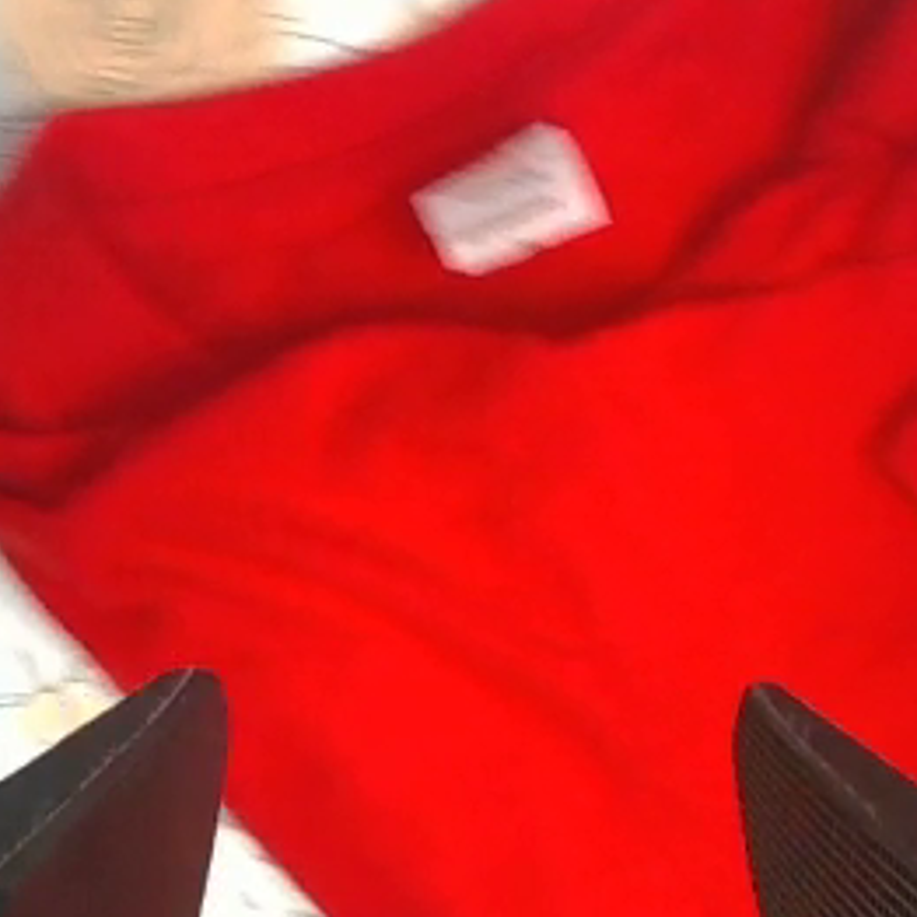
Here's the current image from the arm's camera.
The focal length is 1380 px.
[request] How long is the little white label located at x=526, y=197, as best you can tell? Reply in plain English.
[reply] 1.1 in or so.
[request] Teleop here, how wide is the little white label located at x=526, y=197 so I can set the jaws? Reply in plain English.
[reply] 0.7 in
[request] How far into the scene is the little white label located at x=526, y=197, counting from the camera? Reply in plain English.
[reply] 8.9 in or so.
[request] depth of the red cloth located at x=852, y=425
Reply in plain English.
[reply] 10.9 in from the camera.
